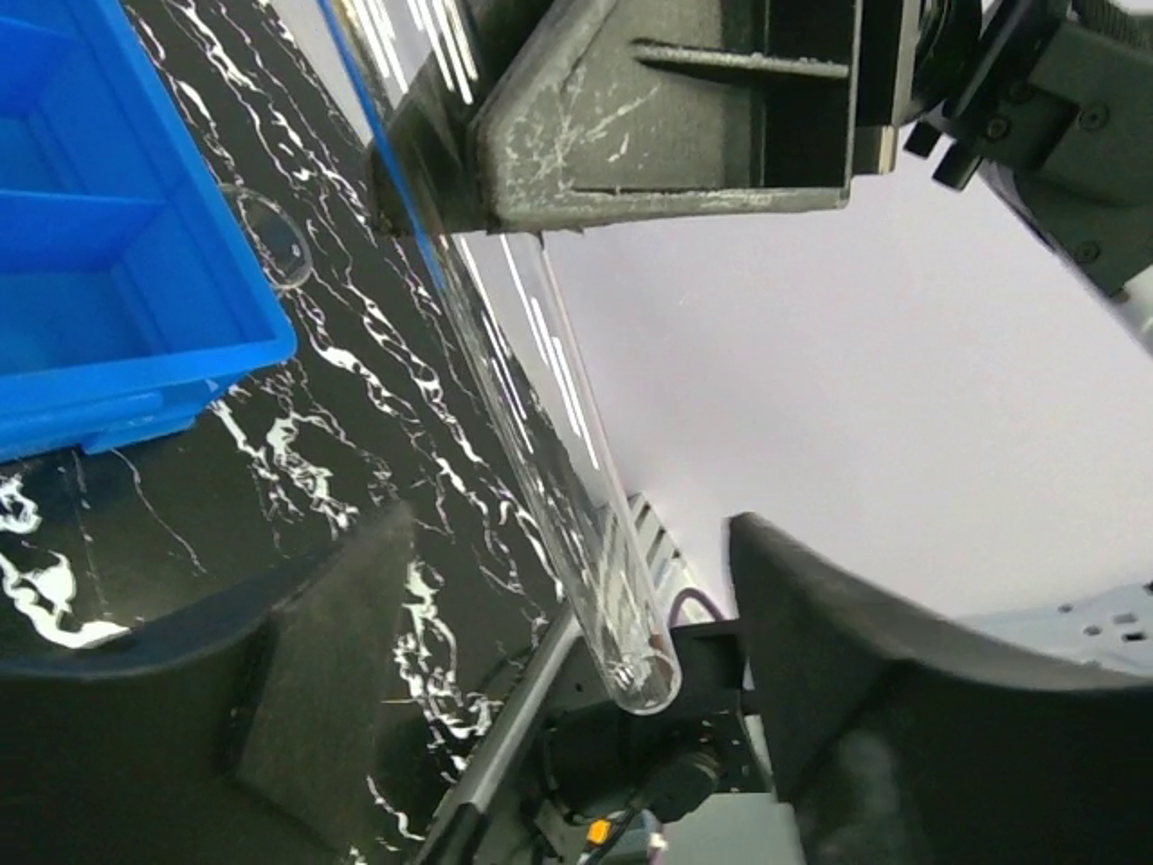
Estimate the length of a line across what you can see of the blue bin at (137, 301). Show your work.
Actual size ≈ 16.5 cm
Opposite edges: (147, 58), (147, 437)
Size in pixels = 437 − 58 = 379 px
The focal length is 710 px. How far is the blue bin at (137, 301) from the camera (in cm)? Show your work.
Distance = focal length × actual size ÷ size in pixels = 710 × 16.5 ÷ 379 = 30.9 cm
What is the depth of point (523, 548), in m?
0.519
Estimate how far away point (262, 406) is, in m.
0.384
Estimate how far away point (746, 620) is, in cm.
13.8
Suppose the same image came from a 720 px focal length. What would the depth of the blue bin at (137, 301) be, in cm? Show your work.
Distance = focal length × actual size ÷ size in pixels = 720 × 16.5 ÷ 379 = 31.3 cm
